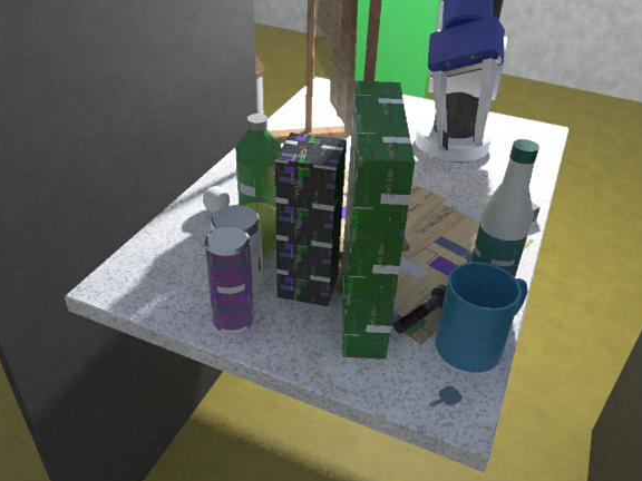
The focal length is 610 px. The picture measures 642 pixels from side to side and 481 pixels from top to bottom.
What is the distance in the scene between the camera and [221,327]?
29.87 inches

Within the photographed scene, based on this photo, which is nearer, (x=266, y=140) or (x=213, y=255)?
(x=213, y=255)

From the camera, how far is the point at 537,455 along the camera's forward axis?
163.0 cm

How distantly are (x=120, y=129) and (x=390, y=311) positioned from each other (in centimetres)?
64.4

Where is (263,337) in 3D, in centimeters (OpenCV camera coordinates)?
(-7.2, 12.2, 76.3)

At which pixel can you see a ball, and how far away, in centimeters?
(215,198), 94.2 centimeters

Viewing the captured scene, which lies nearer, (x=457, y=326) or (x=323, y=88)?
(x=457, y=326)

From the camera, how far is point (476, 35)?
0.78 metres

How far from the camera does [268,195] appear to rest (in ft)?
3.07

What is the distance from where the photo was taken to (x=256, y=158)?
89.3 cm

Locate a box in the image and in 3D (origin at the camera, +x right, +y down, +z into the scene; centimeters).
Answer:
(309, 216), at (-1.4, -2.9, 72.7)

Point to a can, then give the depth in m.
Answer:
(230, 278), 0.706 m

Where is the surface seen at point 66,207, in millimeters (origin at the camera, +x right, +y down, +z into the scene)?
(-423, -55, 1002)

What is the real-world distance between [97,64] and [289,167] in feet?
1.57

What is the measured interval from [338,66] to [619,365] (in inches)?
57.45

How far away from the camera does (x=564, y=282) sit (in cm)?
219.1

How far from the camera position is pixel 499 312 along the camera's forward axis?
67.2 cm

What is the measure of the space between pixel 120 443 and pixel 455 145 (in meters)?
0.98

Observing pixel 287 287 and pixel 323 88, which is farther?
pixel 323 88

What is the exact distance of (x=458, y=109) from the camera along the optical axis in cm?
108.8
